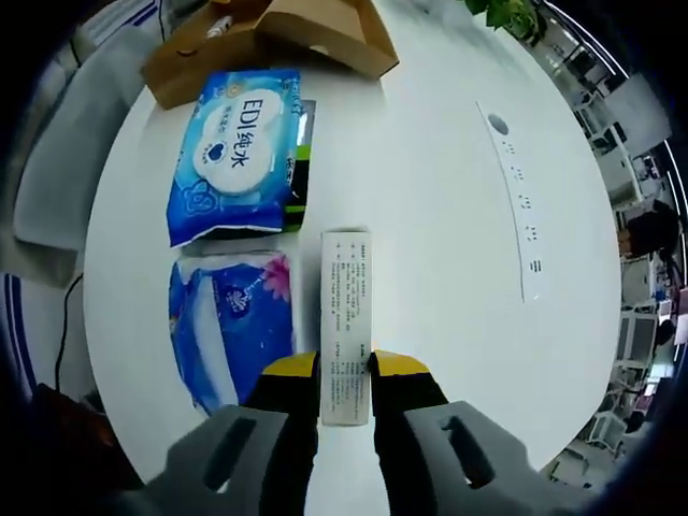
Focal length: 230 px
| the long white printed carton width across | 3 cm |
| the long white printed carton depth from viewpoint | 12 cm |
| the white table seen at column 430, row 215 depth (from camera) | 20 cm |
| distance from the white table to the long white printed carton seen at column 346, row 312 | 13 cm |
